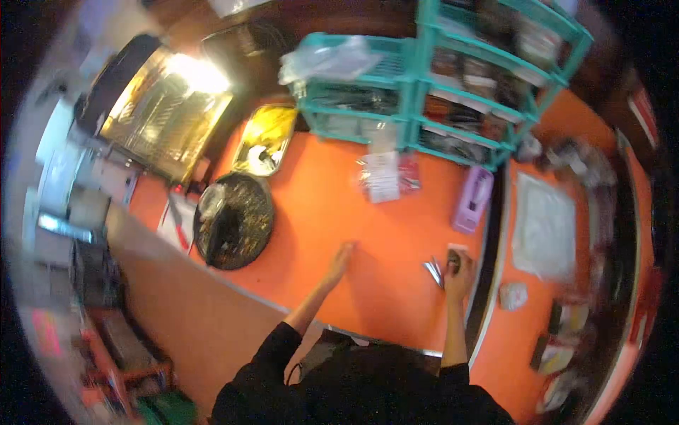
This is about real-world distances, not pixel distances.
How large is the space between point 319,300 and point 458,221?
41.7cm

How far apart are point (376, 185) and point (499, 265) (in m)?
0.410

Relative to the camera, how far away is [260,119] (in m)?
0.772

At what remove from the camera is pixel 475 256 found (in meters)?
0.543

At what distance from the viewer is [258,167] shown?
0.712 m

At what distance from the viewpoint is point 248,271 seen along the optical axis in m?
0.645

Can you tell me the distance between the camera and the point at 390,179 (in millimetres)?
569

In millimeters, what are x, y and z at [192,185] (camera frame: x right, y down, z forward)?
(-555, -123, 693)

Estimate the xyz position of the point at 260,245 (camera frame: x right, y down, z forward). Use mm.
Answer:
(-237, 85, 637)

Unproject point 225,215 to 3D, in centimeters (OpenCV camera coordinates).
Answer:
(-37.8, -0.6, 66.4)

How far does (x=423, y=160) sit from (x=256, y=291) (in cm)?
67.3

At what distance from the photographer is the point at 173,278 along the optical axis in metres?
0.793

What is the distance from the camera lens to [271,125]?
75.2cm

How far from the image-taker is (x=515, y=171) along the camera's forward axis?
1.559 feet

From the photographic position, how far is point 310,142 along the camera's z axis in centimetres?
81.3

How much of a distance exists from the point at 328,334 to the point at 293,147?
683 mm
